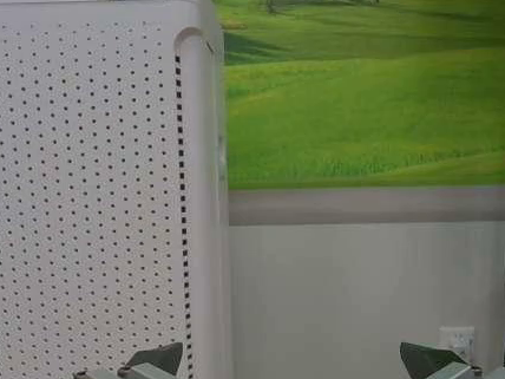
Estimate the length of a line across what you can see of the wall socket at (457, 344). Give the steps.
True size: about 7.9 cm
Edge pixels: (439, 344), (473, 344)
Size in the image = 473 - 439 = 34 px
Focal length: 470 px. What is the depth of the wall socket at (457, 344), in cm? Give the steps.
Depth = focal length * true size / size in the image = 470 * 7.9 / 34 = 109.2 cm
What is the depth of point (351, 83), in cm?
103.7
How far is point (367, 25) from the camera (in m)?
1.02
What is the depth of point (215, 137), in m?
0.69
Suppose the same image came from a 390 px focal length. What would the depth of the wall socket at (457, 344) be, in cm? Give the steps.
Depth = focal length * true size / size in the image = 390 * 7.9 / 34 = 90.6 cm
